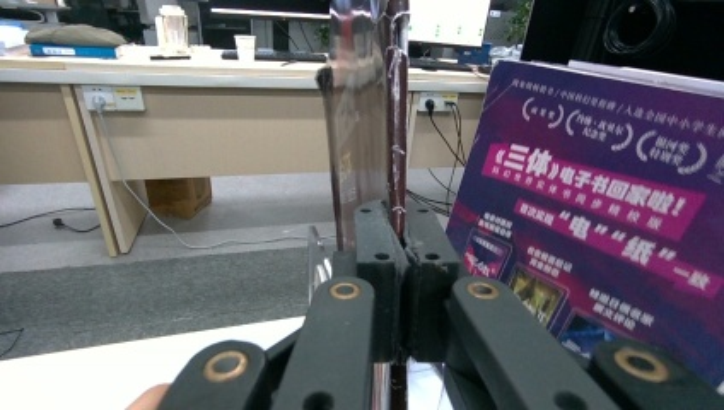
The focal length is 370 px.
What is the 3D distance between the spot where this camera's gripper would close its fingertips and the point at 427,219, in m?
0.013

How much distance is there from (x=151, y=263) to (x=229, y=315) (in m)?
0.449

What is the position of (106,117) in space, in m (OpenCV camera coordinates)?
(-0.857, -0.297, 1.236)

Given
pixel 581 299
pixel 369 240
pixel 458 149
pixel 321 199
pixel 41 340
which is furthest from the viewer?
pixel 321 199

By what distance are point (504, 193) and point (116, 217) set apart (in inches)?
61.64

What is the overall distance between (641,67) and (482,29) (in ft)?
2.792

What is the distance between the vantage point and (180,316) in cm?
121.9

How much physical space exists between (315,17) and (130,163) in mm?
998

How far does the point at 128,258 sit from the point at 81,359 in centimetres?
131.0

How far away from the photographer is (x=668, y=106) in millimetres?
171

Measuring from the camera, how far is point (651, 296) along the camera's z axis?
17.9 cm

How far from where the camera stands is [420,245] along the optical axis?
87 millimetres

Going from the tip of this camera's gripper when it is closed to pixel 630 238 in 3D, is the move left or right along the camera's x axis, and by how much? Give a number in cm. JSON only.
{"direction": "right", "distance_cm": 12.7}

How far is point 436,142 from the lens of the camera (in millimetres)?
1629

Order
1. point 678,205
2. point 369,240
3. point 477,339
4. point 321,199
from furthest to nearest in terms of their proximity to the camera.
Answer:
point 321,199, point 678,205, point 369,240, point 477,339

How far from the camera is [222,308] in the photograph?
127.1 cm

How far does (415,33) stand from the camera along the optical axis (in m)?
1.738

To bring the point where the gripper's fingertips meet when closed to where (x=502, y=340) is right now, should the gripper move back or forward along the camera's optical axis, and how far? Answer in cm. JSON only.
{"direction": "back", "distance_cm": 5.5}

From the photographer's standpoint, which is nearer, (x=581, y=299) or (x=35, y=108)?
(x=581, y=299)

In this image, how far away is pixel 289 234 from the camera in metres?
1.726

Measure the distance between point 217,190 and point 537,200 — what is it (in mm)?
2039

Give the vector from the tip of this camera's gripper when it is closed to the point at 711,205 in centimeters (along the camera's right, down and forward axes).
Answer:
(14.0, -0.7, 4.4)

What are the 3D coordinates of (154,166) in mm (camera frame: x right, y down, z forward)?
(-765, -143, 1361)

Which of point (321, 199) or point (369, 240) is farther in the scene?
point (321, 199)

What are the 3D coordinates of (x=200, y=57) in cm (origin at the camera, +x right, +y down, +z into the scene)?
(-61.3, -56.4, 140.2)

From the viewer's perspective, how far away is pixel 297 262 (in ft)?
5.062
